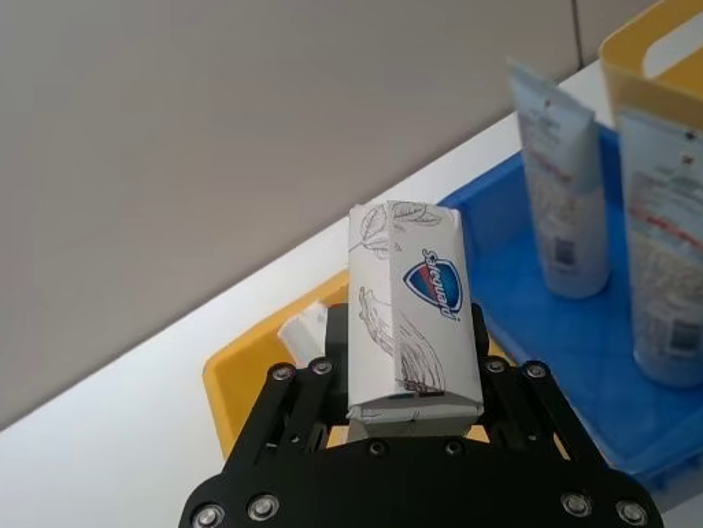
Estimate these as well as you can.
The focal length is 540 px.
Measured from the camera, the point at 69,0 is 38 centimetres away.
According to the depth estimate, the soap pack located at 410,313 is 14 centimetres from the camera.
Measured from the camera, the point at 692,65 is 40 centimetres away.
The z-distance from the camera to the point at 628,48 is 38 centimetres.
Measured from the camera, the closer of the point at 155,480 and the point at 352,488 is the point at 352,488.
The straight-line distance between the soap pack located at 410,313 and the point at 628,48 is 34 centimetres.
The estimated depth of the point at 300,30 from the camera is 47 centimetres.
